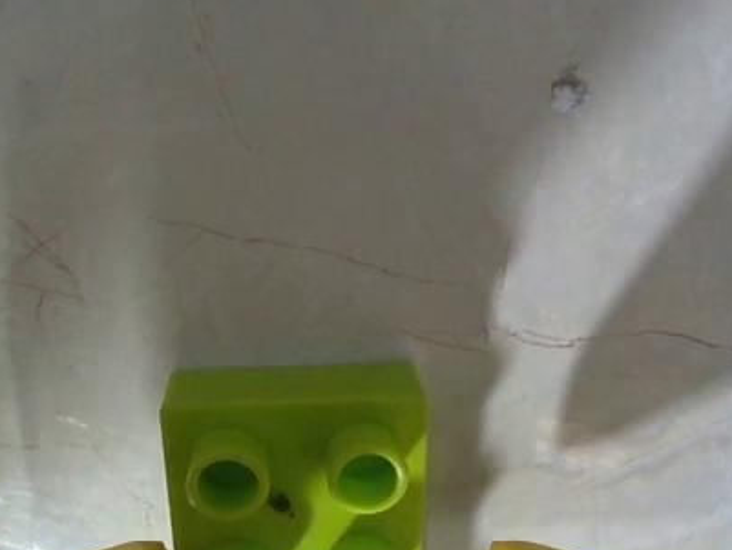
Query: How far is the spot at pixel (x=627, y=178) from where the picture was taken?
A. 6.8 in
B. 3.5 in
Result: B.
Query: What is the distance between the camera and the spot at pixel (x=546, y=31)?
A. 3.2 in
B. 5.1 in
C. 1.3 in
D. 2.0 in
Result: A.
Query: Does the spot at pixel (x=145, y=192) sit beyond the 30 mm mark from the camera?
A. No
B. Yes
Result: B.
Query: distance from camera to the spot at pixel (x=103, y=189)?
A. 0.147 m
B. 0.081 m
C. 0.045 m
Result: B.
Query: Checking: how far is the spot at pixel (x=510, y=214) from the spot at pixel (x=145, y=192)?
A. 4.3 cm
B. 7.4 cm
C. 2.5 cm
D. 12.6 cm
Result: A.
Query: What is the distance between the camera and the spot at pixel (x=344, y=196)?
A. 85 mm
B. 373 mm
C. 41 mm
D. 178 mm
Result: A.
